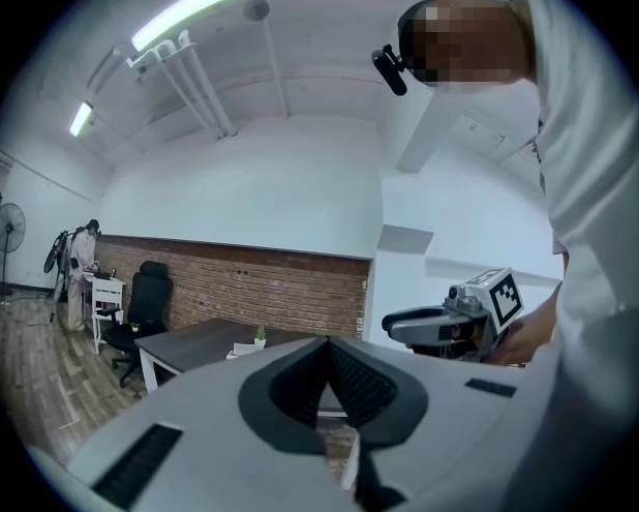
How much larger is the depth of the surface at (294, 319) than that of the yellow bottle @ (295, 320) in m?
I can't tell, because I don't see any yellow bottle.
plant visible? Write 1 for yes and 0 for no.
1
